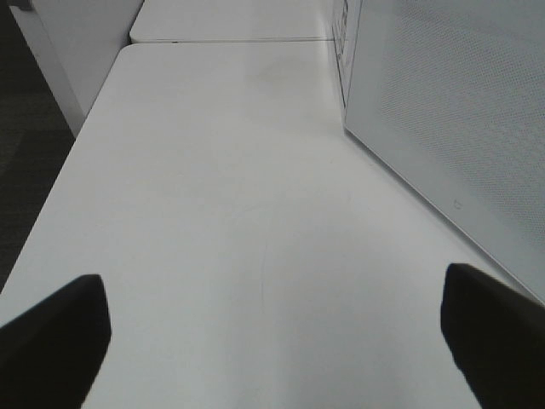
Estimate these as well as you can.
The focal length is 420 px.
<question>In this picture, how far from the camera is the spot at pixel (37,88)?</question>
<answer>About 209.0 cm.</answer>
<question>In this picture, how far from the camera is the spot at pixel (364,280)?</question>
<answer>About 40.0 cm.</answer>
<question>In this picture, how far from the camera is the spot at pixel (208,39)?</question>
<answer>About 72.9 cm.</answer>
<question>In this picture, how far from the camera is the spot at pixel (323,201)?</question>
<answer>About 47.0 cm.</answer>
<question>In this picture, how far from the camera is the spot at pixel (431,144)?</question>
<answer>About 42.1 cm.</answer>
